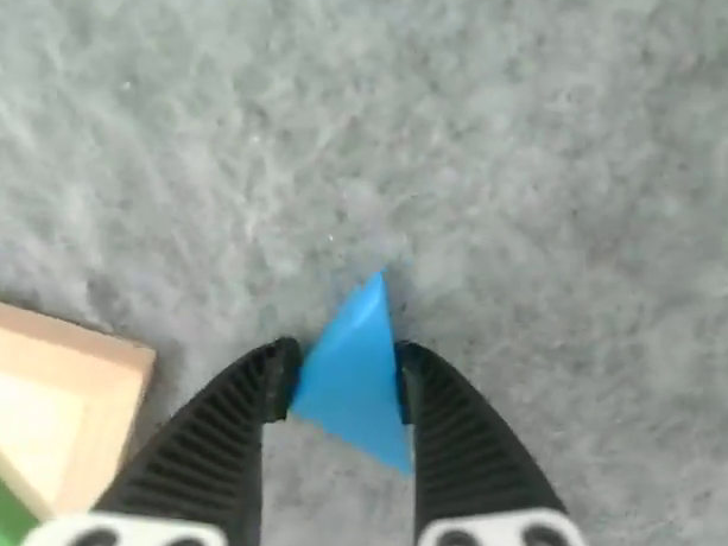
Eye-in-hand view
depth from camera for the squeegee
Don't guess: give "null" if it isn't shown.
null
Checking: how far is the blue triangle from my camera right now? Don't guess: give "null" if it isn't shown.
Looks like 12.1 centimeters.
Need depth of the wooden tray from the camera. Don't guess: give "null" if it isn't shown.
Somewhere near 11.6 centimeters.
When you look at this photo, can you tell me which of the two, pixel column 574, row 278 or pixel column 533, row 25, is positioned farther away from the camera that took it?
The more distant is pixel column 574, row 278.
